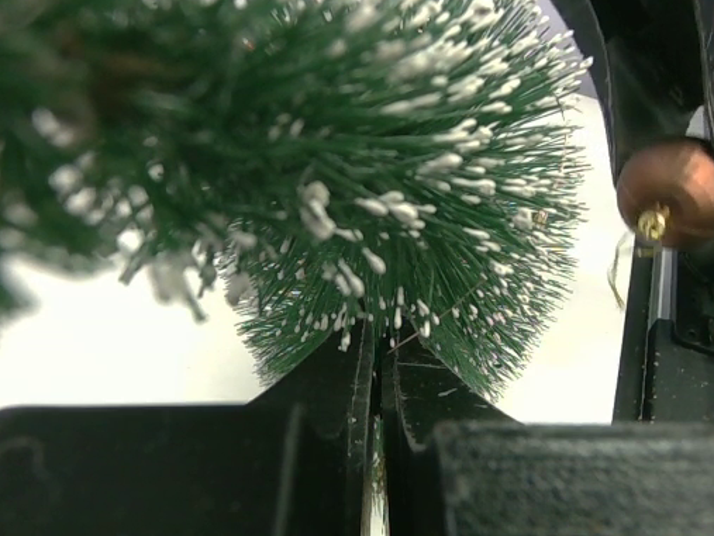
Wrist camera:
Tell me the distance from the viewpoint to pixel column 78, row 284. 0.452 metres
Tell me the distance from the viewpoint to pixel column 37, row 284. 0.451 metres
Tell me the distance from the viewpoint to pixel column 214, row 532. 0.031 metres
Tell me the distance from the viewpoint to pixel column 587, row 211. 0.552 metres
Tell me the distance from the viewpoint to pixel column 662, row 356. 0.446 metres
